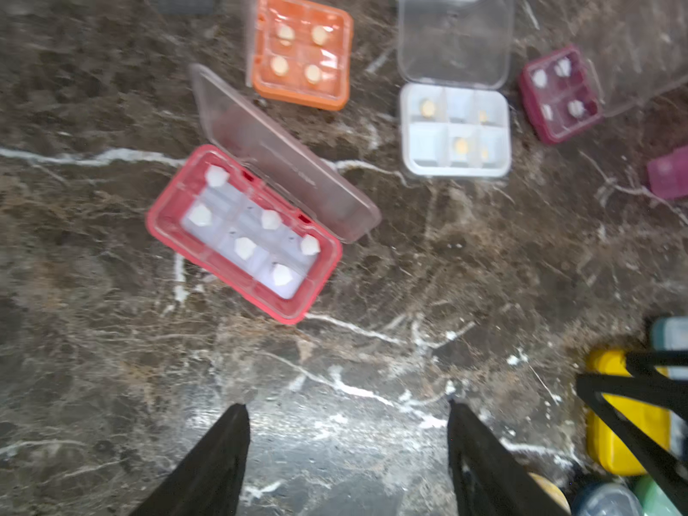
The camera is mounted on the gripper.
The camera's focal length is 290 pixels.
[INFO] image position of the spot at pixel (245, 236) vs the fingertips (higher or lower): higher
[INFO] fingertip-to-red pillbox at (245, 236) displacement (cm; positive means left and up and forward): (7.0, 1.0, 12.4)
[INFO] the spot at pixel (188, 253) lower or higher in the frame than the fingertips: higher
